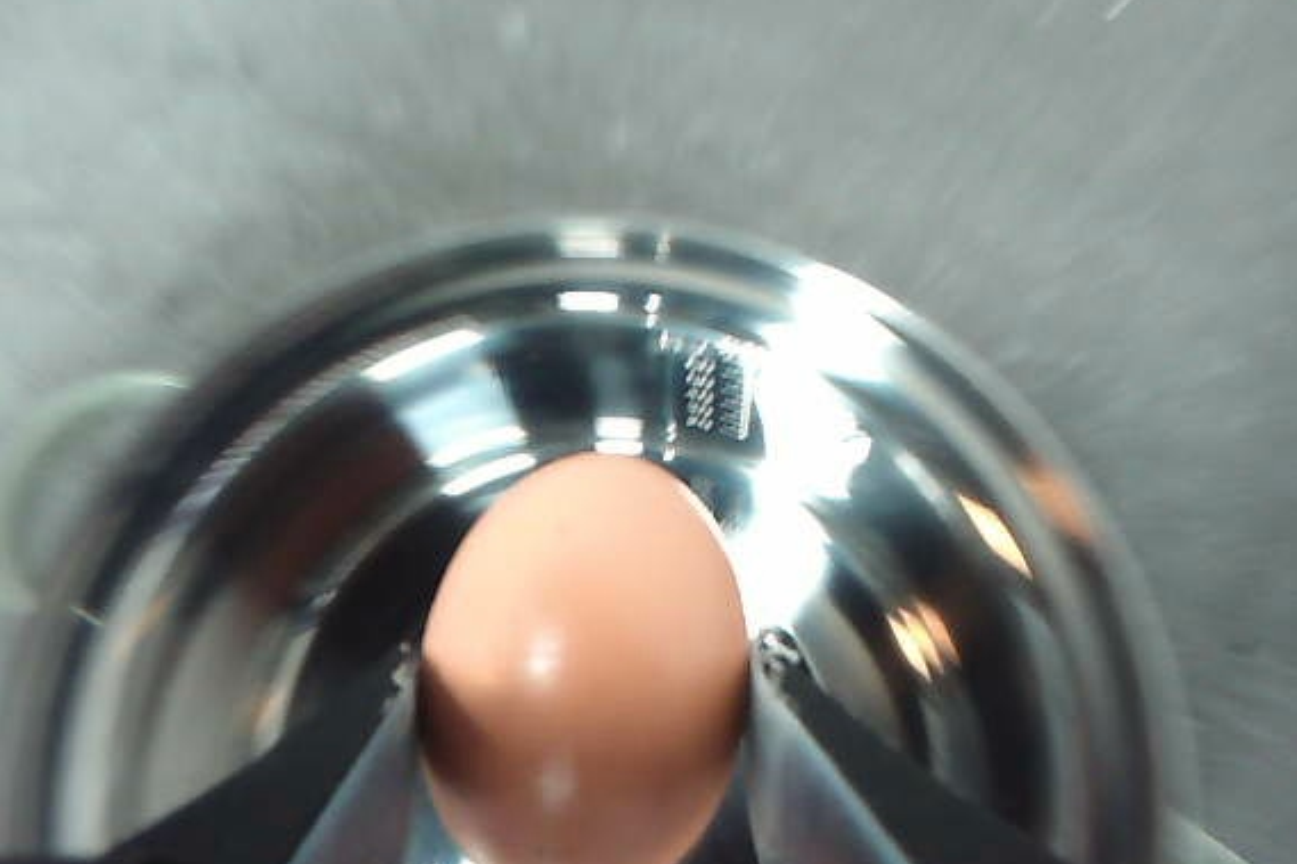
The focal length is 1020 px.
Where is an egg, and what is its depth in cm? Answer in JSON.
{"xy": [582, 685], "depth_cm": 11.0}
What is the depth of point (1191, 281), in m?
0.375
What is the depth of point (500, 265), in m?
0.240
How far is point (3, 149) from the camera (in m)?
0.450
